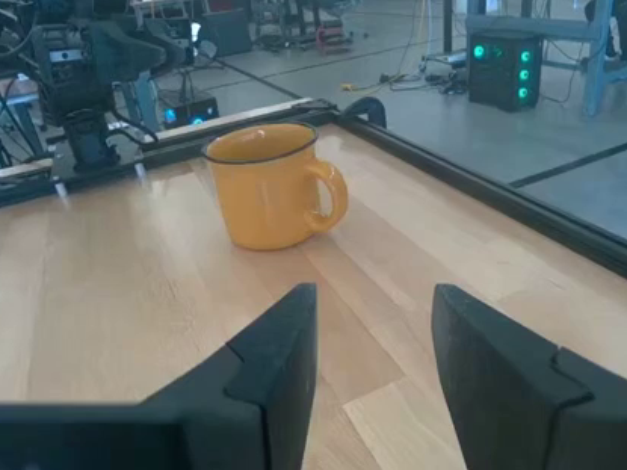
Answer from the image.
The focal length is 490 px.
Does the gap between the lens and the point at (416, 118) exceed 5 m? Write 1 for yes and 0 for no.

0

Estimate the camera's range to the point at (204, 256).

That's 48 cm.

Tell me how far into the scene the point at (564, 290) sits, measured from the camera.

Its depth is about 36 cm.

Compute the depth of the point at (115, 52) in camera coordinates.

53 cm, roughly.

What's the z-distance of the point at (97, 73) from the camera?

54 cm or so.

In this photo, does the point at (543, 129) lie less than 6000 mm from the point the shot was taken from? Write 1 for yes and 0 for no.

1

